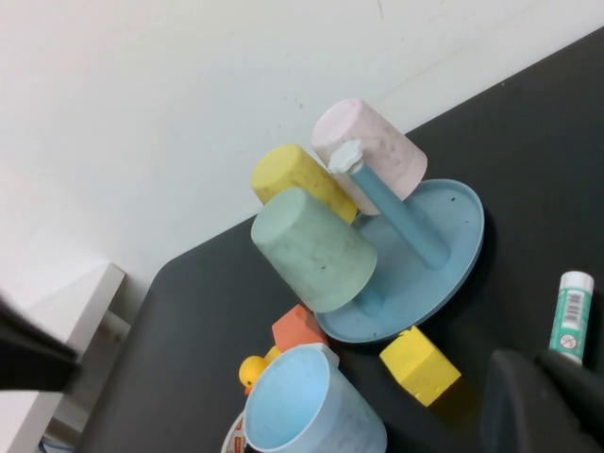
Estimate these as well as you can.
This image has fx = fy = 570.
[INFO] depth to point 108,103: 71 centimetres
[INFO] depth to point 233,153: 73 centimetres
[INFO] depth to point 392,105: 64 centimetres
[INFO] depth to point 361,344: 48 centimetres
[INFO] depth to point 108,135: 74 centimetres
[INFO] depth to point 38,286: 104 centimetres
